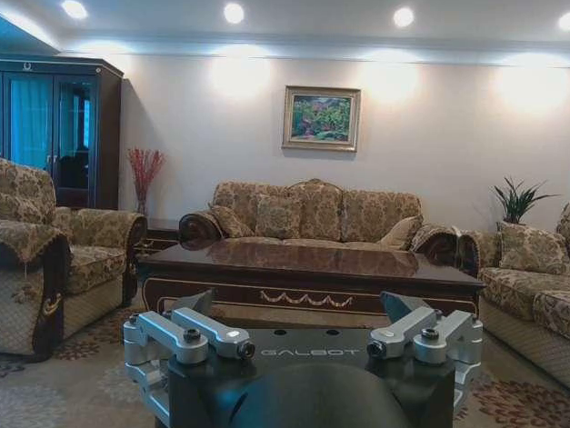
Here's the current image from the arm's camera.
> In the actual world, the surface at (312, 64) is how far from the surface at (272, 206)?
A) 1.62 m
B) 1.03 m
A)
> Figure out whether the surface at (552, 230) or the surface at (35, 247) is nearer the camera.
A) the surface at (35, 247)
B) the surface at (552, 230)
A)
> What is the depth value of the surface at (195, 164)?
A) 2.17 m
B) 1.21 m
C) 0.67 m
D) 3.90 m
D)
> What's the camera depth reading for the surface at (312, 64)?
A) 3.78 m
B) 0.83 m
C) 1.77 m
A)
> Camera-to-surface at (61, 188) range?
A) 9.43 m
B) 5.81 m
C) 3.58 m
C)
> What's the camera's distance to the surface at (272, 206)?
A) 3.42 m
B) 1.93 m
A)
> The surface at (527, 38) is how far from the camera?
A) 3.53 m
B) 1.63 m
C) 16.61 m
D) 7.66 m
A)
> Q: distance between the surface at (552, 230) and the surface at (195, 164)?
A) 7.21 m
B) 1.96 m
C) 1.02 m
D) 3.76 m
D)
